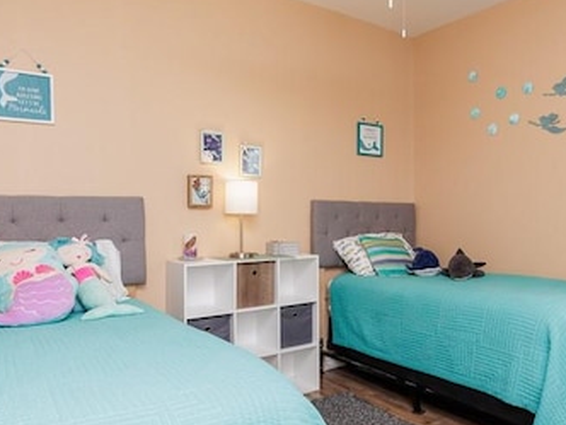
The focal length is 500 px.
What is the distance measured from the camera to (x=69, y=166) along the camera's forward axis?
9.44 ft

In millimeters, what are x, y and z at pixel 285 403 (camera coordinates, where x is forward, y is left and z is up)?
(1222, -12, -468)

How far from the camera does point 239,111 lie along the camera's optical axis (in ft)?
11.2

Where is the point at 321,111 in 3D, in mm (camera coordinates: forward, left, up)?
(3765, -308, 761)

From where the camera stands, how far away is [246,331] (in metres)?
3.29

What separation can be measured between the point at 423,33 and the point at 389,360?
9.12 ft

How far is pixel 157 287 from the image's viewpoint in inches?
122

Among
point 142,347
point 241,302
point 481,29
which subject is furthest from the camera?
point 481,29

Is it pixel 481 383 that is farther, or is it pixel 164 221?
pixel 164 221

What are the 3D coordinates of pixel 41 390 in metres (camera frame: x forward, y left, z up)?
(1.29, 0.57, -0.43)

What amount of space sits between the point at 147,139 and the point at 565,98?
2.64 meters

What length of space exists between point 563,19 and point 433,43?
1.18 m

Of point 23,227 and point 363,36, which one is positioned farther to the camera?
point 363,36

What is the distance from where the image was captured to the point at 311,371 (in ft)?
10.8

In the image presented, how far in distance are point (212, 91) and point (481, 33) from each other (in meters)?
2.05

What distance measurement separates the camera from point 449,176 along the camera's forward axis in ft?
12.8

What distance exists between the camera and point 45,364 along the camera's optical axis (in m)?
1.51

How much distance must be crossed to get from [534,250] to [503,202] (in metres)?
0.42

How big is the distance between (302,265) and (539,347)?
1.73 m

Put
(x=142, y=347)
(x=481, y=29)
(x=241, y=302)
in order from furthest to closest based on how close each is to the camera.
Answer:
(x=481, y=29)
(x=241, y=302)
(x=142, y=347)

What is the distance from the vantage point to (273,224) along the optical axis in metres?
3.53

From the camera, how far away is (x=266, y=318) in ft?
10.6

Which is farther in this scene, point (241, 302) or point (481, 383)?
point (241, 302)
